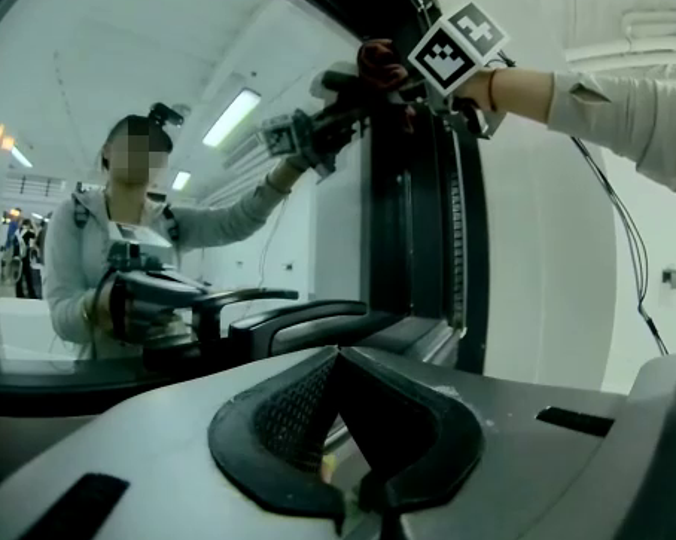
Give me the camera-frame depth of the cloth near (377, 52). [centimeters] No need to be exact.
22

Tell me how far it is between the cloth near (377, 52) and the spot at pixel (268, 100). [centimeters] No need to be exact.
231

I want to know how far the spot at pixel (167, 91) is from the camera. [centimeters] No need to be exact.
145

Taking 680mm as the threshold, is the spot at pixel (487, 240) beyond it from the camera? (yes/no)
no

